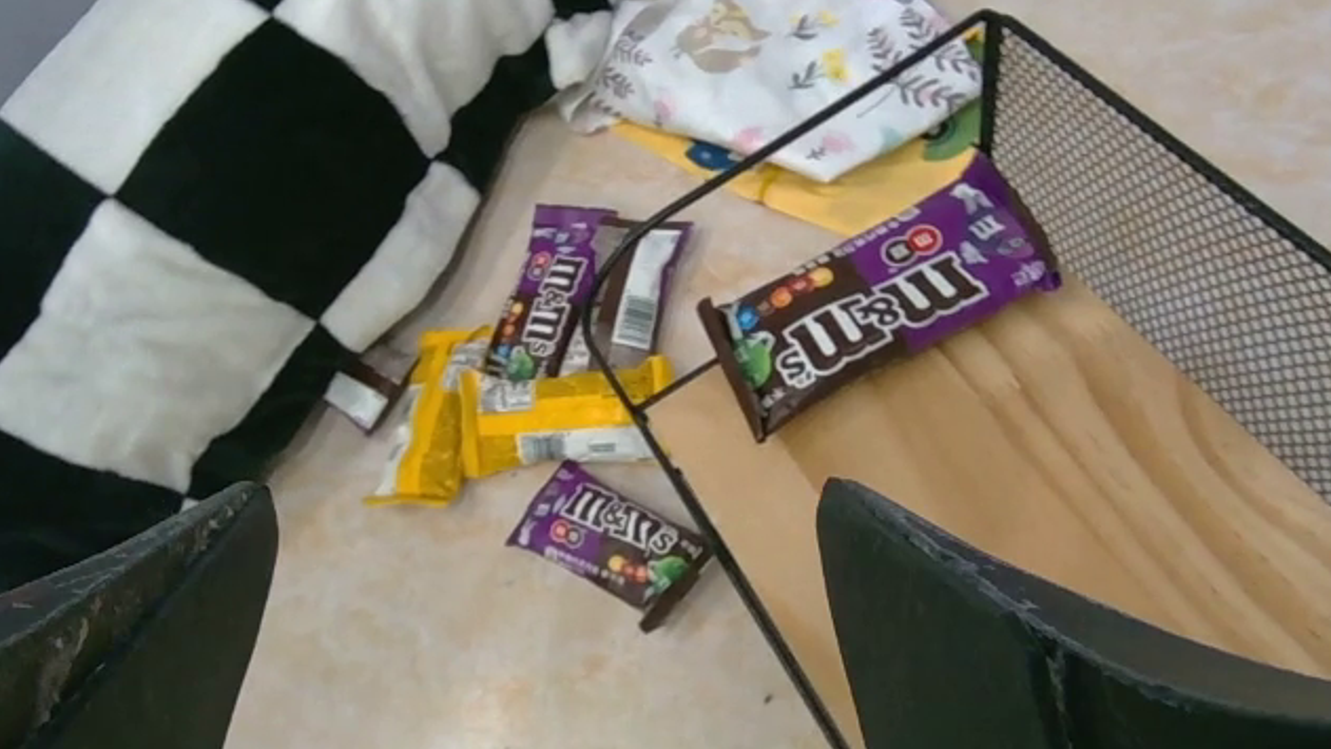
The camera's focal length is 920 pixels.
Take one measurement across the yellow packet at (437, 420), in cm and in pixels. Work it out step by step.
Real size ≈ 11.8 cm
Edge pixels: (410, 502), (467, 332)
Size in the image = √((467 − 410)² + (502 − 332)²) = 179 px
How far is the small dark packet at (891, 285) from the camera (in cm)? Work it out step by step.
Real size ≈ 11.4 cm
Edge pixels: (724, 372), (1028, 215)
Size in the image = √((1028 − 724)² + (372 − 215)²) = 342 px
Depth = focal length × real size ÷ size in the image = 920 × 11.4 ÷ 342 = 30.7 cm
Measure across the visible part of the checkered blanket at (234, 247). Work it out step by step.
Real size ≈ 27.7 cm
Edge pixels: (37, 70), (352, 354)
Size in the image = √((352 − 37)² + (354 − 70)²) = 424 px
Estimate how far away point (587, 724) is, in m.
0.47
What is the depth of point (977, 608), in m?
0.09
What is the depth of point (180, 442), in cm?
55.4
